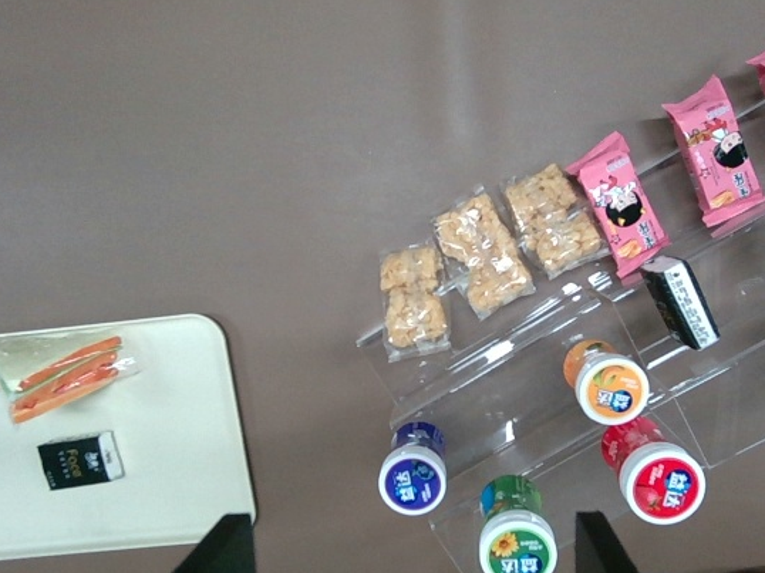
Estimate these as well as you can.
Down or up in the picture: which way must the blue-lidded bottle at x=413, y=478 go to end up at the orange-lidded bottle at x=607, y=384? up
Should the gripper move down or up in the image if it needs to close in on the green gum at x=518, y=545? down
which way should the red-lidded bottle at x=659, y=485 move sideways to be horizontally centered in the image? one word please. left
Which way, left or right, should the red-lidded bottle at x=659, y=485 be dragged across the image to reach the blue-lidded bottle at x=413, y=478? left
In the wrist camera image, does the blue-lidded bottle at x=413, y=478 need to be moved right or left to be at the orange-lidded bottle at x=607, y=384? right
